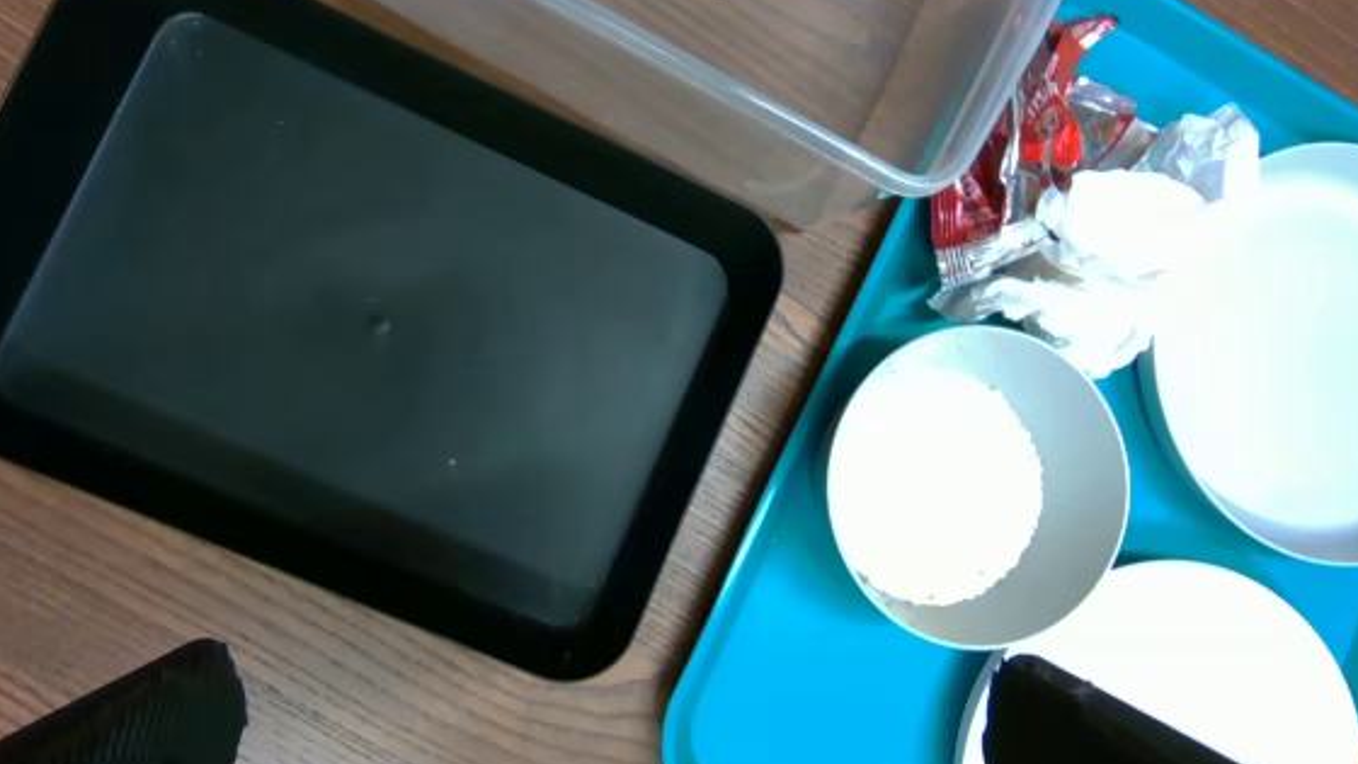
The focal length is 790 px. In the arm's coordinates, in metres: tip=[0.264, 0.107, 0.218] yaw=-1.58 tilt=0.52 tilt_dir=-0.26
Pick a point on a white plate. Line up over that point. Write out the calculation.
White plate: at (1262, 367)
Where the gripper would land: (536, 516)
Gap right in the picture ~ 0.330 m
Gap up in the picture ~ 0.066 m
Picture right, in the arm's axes = (cos(yaw), sin(yaw)) = (cos(-1.58), sin(-1.58)) = (-0.009, -1.000)
Picture up, in the arm's axes = (-sin(yaw), cos(yaw)) = (1.000, -0.009)
Move = gap right * picture right + gap up * picture up = 0.330 * (-0.009, -1.000) + 0.066 * (1.000, -0.009) = (0.063, -0.331) m
Target = tip + move = (0.264, 0.107) + (0.063, -0.331) = (0.327, -0.224) m
Length of the move = sqrt(0.063**2 + (-0.331)**2) = 0.337 m
Lined up already (within 0.02 m)? 0.337 >= 0.02, so no
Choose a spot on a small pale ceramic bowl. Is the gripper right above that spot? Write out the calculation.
Small pale ceramic bowl: at (1005, 357)
Where the gripper would land: (536, 516)
Gap right in the picture ~ 0.182 m
Gap up in the picture ~ 0.064 m
Picture right, in the arm's axes = (cos(yaw), sin(yaw)) = (cos(-1.58), sin(-1.58)) = (-0.009, -1.000)
Picture up, in the arm's axes = (-sin(yaw), cos(yaw)) = (1.000, -0.009)
Move = gap right * picture right + gap up * picture up = 0.182 * (-0.009, -1.000) + 0.064 * (1.000, -0.009) = (0.062, -0.183) m
Target = tip + move = (0.264, 0.107) + (0.062, -0.183) = (0.326, -0.076) m
Length of the move = sqrt(0.062**2 + (-0.183)**2) = 0.193 m
Lined up (within 0.02 m)? 0.193 >= 0.02, so no
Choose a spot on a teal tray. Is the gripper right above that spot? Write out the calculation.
Teal tray: at (811, 731)
Where the gripper would land: (536, 516)
Gap right in the picture ~ 0.115 m
Gap up in the picture ~ -0.090 m
Picture right, in the arm's axes = (cos(yaw), sin(yaw)) = (cos(-1.58), sin(-1.58)) = (-0.009, -1.000)
Picture up, in the arm's axes = (-sin(yaw), cos(yaw)) = (1.000, -0.009)
Move = gap right * picture right + gap up * picture up = 0.115 * (-0.009, -1.000) + (-0.090) * (1.000, -0.009) = (-0.091, -0.114) m
Target = tip + move = (0.264, 0.107) + (-0.091, -0.114) = (0.173, -0.007) m
Length of the move = sqrt((-0.091)**2 + (-0.114)**2) = 0.146 m
Lined up (within 0.02 m)? 0.146 >= 0.02, so no
